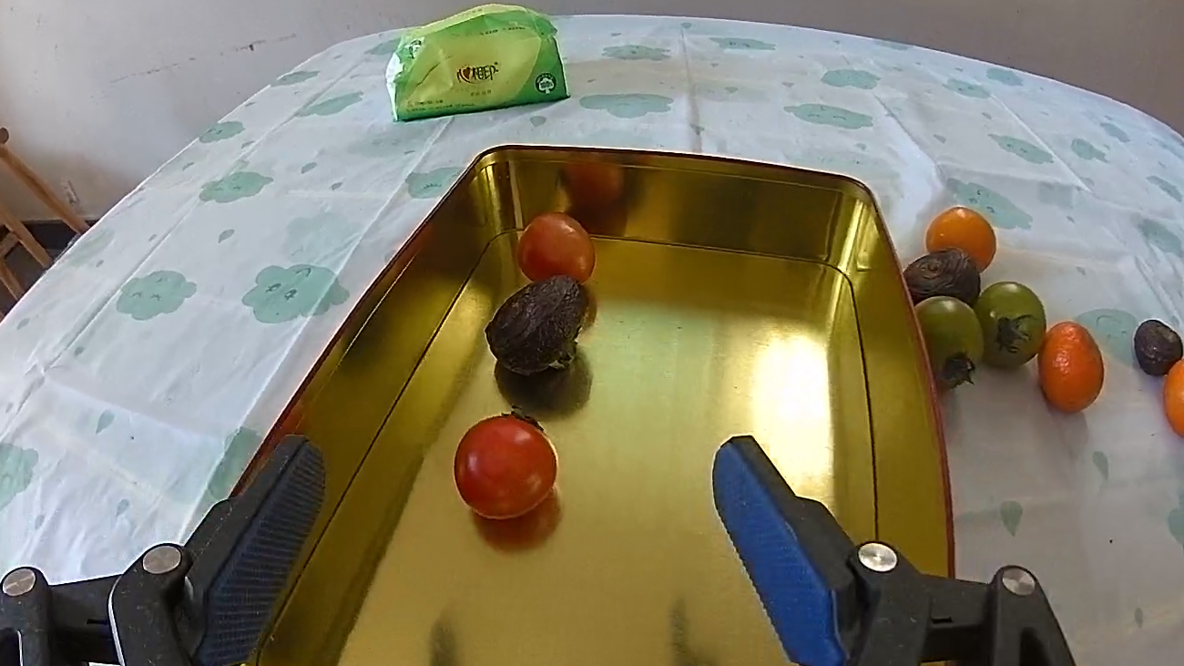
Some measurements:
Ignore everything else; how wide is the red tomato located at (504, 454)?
approx. 3.0 centimeters
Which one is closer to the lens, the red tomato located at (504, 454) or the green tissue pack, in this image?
the red tomato
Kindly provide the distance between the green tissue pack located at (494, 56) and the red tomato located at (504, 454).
approx. 32.4 centimeters
